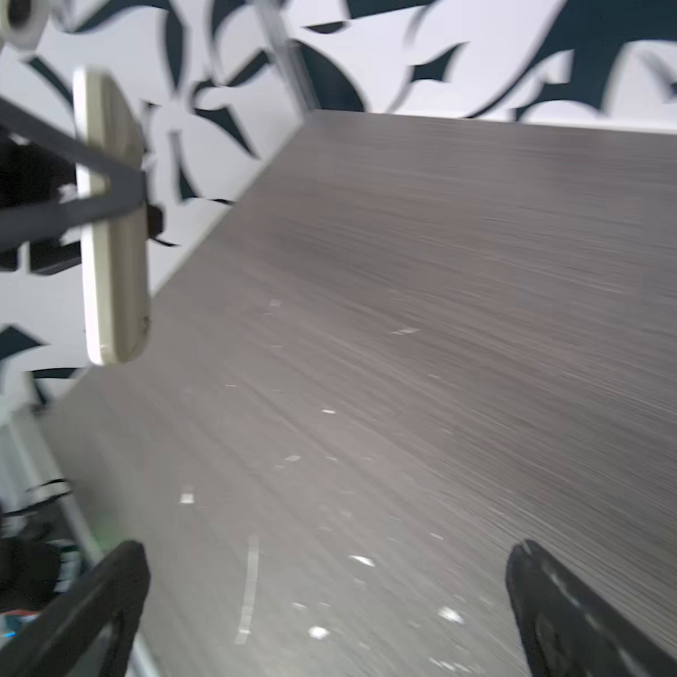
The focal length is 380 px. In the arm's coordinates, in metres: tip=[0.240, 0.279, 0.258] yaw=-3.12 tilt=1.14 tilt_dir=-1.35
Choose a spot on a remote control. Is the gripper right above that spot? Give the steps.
Remote control: at (114, 246)
Spot straight below the gripper: (456, 611)
Offset right in the image ~ -0.101 m
Offset up in the image ~ 0.130 m
Image right, in the arm's axes = (cos(yaw), sin(yaw)) = (cos(-3.12), sin(-3.12)) = (-1.000, -0.022)
Image up, in the arm's axes = (-sin(yaw), cos(yaw)) = (0.022, -1.000)
Move = offset right * image right + offset up * image up = -0.101 * (-1.000, -0.022) + 0.130 * (0.022, -1.000) = (0.104, -0.128) m
Target = tip + move = (0.240, 0.279) + (0.104, -0.128) = (0.344, 0.151) m
Length of the move = sqrt(0.104**2 + (-0.128)**2) = 0.165 m
Lined up (within 0.02 m)? 0.165 >= 0.02, so no
